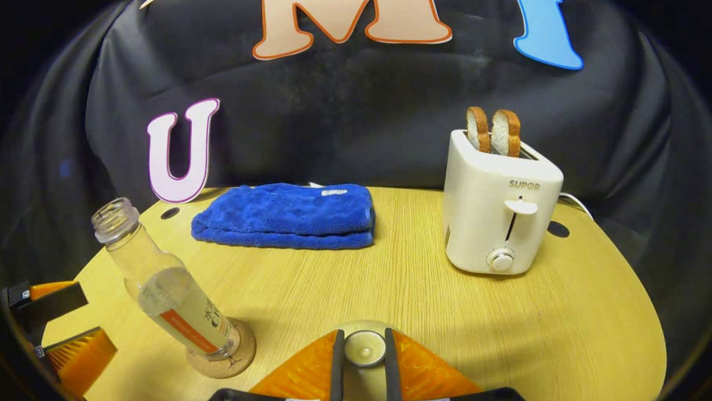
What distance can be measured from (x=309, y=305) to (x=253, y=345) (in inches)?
3.52

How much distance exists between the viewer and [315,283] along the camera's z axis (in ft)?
1.012

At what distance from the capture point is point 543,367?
0.474 feet

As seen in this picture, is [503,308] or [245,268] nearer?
[503,308]

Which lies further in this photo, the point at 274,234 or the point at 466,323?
the point at 274,234

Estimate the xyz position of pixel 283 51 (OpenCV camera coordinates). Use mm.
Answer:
(-151, -356, 419)

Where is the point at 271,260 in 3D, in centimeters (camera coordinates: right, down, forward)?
(-12.9, 10.1, 35.7)

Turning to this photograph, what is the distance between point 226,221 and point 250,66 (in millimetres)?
391

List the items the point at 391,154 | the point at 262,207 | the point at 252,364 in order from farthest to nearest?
the point at 391,154
the point at 262,207
the point at 252,364

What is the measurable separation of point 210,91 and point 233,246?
17.42 inches

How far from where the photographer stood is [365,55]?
0.420m

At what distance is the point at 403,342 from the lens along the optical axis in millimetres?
116

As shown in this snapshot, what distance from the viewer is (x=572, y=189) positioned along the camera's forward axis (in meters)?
0.409

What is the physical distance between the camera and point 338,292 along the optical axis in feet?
0.954

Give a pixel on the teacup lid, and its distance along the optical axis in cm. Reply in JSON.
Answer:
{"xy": [364, 348], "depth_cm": 11.7}

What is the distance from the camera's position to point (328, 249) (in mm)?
376

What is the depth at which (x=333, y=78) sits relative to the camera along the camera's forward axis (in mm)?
460

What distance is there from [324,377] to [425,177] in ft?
1.646
